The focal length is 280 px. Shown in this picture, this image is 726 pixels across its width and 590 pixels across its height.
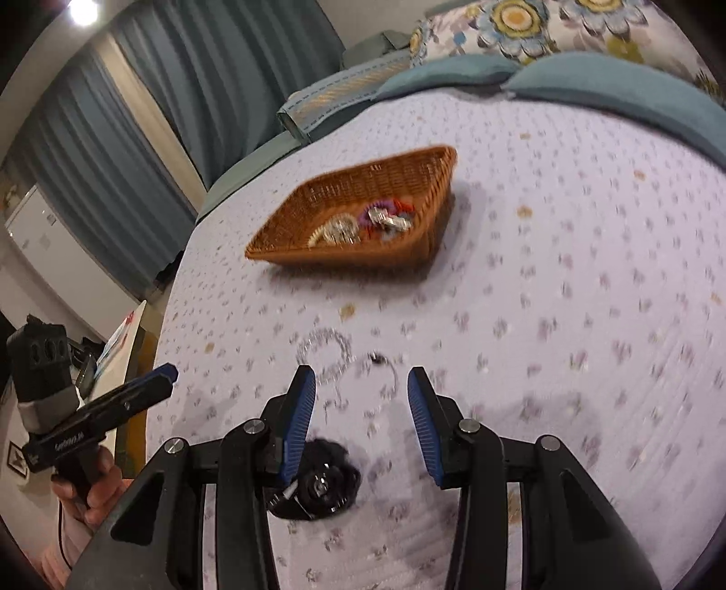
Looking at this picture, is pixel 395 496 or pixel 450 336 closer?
pixel 395 496

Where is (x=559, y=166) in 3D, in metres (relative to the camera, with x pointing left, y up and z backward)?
(-0.284, 0.196, -0.291)

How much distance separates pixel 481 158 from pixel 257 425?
0.485 metres

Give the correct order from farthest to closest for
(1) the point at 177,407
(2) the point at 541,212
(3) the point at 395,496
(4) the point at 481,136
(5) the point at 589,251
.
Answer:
1. (4) the point at 481,136
2. (1) the point at 177,407
3. (2) the point at 541,212
4. (5) the point at 589,251
5. (3) the point at 395,496

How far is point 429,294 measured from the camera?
254mm

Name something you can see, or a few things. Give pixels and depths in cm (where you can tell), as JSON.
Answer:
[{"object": "black furry hair clip", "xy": [325, 481], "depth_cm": 16.6}, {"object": "sparkly silver bracelet", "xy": [323, 339]}, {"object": "brown wicker basket", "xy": [290, 247]}, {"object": "dark bead", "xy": [376, 358], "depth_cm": 23.6}, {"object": "purple coil band", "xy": [365, 218]}]

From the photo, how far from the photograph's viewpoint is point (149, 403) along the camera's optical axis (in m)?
0.147

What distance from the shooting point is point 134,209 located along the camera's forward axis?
5.401 ft

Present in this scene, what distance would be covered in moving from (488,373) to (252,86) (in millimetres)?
2488

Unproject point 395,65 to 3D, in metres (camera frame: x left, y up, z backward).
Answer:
(-0.159, 1.099, -0.941)

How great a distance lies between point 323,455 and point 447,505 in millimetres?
83

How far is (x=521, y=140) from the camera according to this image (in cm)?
37.0

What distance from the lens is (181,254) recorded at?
213.7 cm

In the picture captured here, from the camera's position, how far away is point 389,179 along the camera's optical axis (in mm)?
365

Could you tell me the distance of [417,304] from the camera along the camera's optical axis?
253 millimetres

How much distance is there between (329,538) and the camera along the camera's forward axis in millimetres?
139

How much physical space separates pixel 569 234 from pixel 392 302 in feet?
0.639

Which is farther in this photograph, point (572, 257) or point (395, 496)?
point (572, 257)
